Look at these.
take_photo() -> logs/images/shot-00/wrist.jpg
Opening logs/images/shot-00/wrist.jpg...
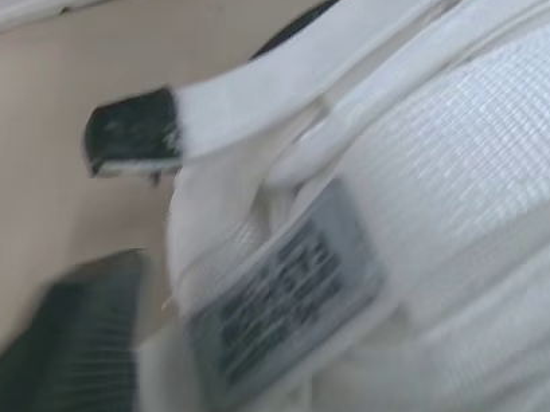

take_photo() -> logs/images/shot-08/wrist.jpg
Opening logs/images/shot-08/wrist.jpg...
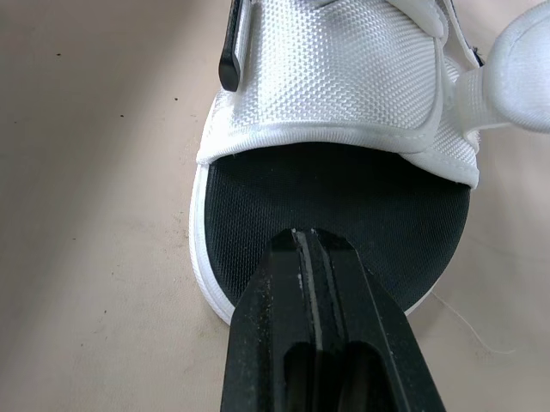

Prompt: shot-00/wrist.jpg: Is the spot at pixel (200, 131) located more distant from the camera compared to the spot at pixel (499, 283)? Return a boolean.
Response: True

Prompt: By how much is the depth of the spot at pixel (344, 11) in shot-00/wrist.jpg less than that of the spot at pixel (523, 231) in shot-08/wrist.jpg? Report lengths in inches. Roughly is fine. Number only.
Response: 2

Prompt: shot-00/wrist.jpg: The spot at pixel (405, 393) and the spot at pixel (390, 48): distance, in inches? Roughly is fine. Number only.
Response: 2

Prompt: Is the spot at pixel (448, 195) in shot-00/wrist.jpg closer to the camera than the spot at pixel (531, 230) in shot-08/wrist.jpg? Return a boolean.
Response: True

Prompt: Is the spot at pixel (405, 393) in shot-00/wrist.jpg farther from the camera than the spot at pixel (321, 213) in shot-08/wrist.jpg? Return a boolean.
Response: False

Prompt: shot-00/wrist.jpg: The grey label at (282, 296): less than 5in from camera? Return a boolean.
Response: True

